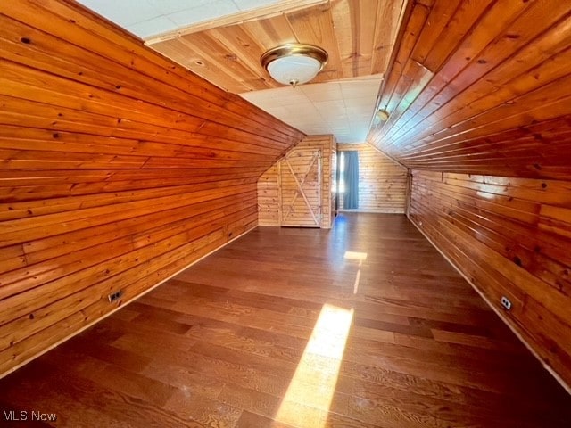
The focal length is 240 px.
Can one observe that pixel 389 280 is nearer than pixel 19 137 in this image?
No

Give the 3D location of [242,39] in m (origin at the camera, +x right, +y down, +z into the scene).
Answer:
(-0.20, -0.82, 1.13)

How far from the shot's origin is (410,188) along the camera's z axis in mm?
6305

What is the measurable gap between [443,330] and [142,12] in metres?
2.80

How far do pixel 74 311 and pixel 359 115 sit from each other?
11.5ft

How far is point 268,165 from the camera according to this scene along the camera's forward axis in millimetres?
5234

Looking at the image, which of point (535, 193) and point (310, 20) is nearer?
point (310, 20)

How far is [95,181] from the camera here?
2.02 metres

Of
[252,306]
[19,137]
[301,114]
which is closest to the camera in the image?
[19,137]

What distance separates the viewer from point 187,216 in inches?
135

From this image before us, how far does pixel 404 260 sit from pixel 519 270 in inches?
61.6

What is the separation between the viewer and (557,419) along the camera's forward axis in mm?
1317

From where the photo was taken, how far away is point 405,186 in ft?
22.2

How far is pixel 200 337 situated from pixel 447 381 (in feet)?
5.98

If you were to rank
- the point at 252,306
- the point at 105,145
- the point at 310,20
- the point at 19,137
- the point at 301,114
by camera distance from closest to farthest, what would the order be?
the point at 310,20 < the point at 19,137 < the point at 105,145 < the point at 252,306 < the point at 301,114

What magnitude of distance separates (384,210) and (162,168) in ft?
20.6

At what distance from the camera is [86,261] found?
2.17m

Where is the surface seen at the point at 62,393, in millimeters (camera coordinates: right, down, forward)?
(-1422, 1144, 1531)

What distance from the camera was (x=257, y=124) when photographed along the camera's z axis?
2.90 meters

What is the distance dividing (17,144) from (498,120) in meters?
2.58

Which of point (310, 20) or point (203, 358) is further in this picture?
point (203, 358)

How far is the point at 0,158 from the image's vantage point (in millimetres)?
1290

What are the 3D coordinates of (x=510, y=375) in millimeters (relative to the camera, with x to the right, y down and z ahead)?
(1486, 1068, 1587)
